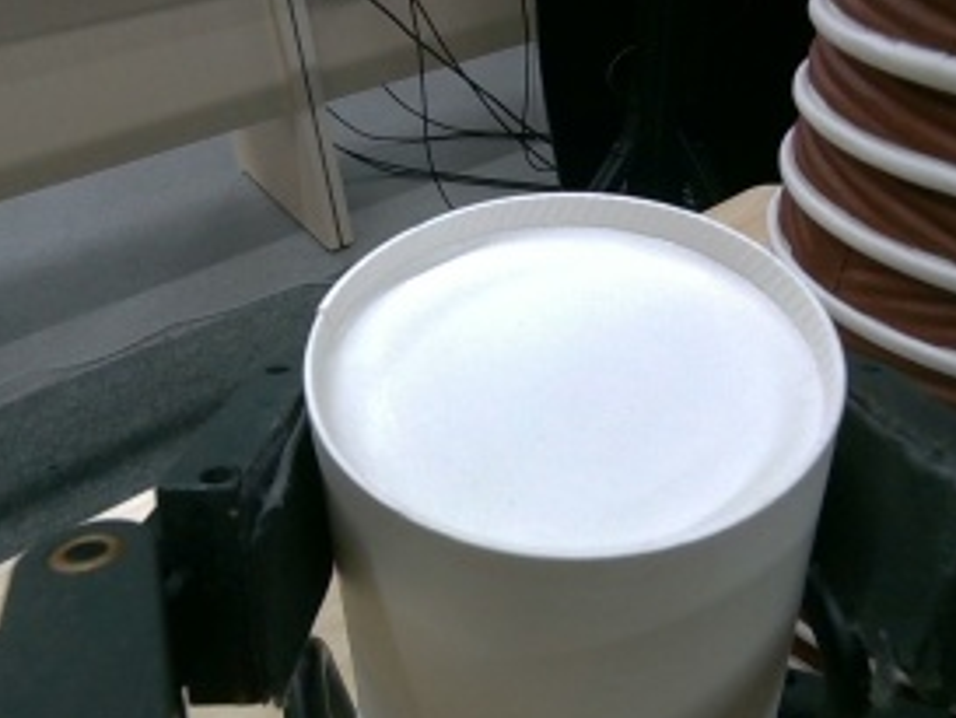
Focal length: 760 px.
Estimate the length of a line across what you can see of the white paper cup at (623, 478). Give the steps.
Physical size ≈ 4.9 cm
Opposite edges: (327, 478), (824, 478)
Apparent size = 824 - 327 = 497 px
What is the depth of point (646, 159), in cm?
135.3
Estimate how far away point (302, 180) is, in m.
1.59
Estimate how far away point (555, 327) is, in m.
0.09
